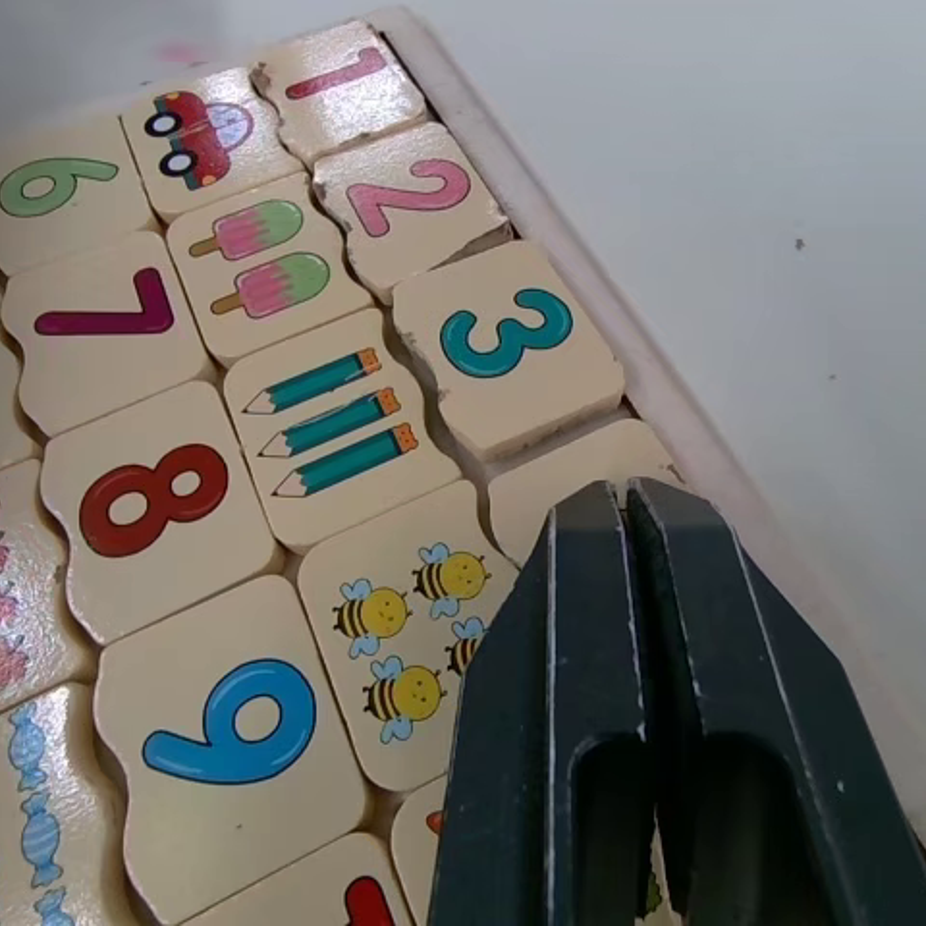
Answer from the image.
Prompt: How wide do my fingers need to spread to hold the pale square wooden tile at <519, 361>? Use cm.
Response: 2.6 cm.

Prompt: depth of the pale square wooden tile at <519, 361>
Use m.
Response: 0.115 m.

